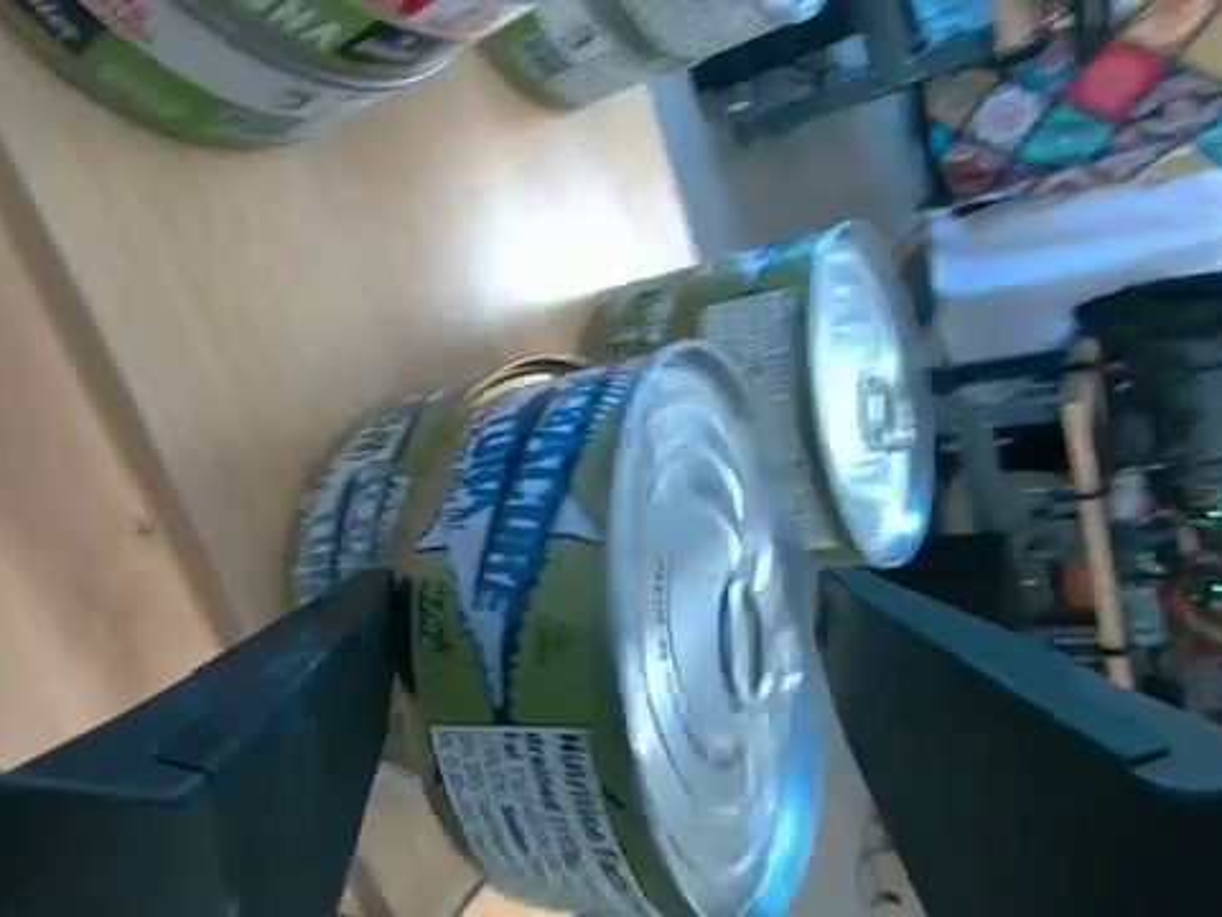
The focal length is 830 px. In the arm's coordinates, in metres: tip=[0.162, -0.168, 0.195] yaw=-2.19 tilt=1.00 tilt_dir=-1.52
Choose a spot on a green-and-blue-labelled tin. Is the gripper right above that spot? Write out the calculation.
Green-and-blue-labelled tin: at (576, 635)
Where the gripper would land: (26, 609)
Gap right in the picture ≈ -0.011 m, after correcting for the viewing angle (in raw pixels, the point is right of the landing spot)
Gap up in the picture ≈ -0.004 m
Picture right, in the arm's axes = (cos(yaw), sin(yaw)) = (cos(-2.19), sin(-2.19)) = (-0.580, -0.814)
Picture up, in the arm's axes = (-sin(yaw), cos(yaw)) = (0.814, -0.580)
Move = gap right * picture right + gap up * picture up = -0.011 * (-0.580, -0.814) + (-0.004) * (0.814, -0.580) = (0.003, 0.011) m
New position = tip + move = (0.162, -0.168) + (0.003, 0.011) = (0.165, -0.157) m
Length of the move = sqrt(0.003^2 + 0.011^2) = 0.011 m
Lined up (within 0.02 m)? 0.011 < 0.02, so yes
